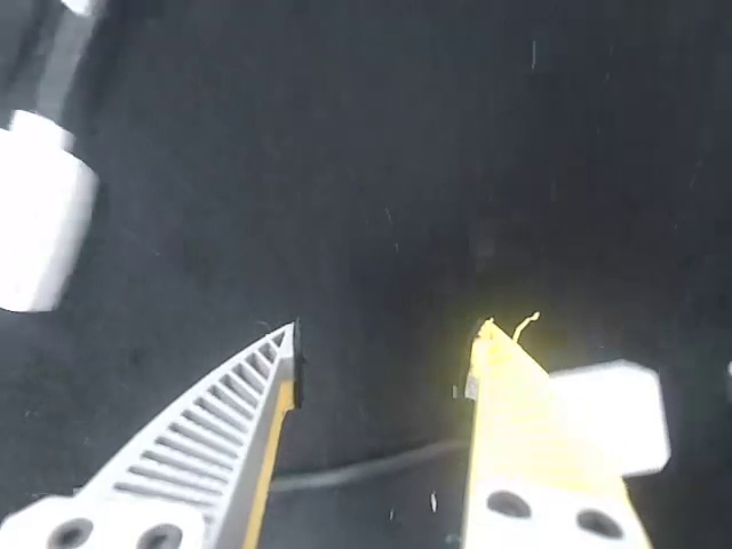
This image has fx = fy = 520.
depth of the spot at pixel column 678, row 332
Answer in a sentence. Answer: The range from the camera to the spot at pixel column 678, row 332 is 186 millimetres.
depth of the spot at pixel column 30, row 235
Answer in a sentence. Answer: The range from the camera to the spot at pixel column 30, row 235 is 164 millimetres.
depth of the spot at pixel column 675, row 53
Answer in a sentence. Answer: The range from the camera to the spot at pixel column 675, row 53 is 192 millimetres.
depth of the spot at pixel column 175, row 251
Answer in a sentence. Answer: The range from the camera to the spot at pixel column 175, row 251 is 178 millimetres.
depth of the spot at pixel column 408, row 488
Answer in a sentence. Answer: The range from the camera to the spot at pixel column 408, row 488 is 177 millimetres.
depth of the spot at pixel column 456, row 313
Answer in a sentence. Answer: The range from the camera to the spot at pixel column 456, row 313 is 182 millimetres.
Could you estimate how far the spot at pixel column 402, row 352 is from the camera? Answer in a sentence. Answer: The spot at pixel column 402, row 352 has a depth from the camera of 180 millimetres.
